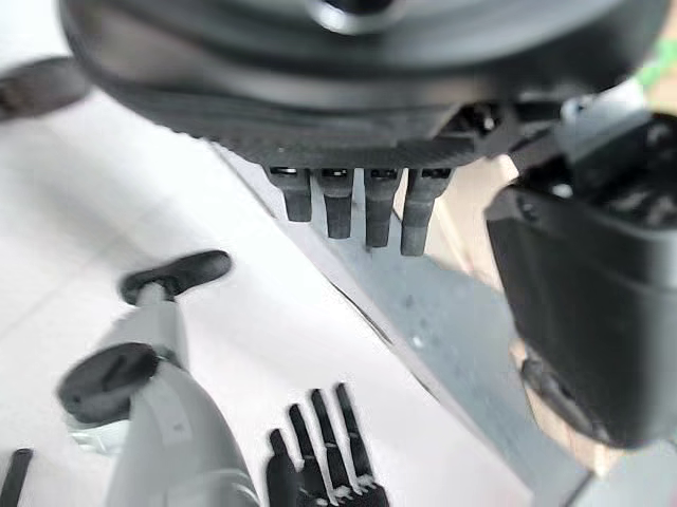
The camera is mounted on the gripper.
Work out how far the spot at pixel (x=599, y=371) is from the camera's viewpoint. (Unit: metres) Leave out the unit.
0.063
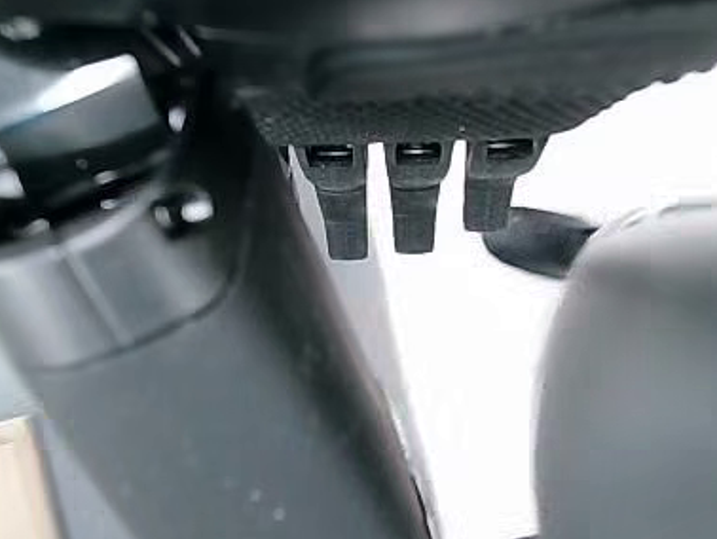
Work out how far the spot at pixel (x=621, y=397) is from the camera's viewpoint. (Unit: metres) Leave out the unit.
0.090
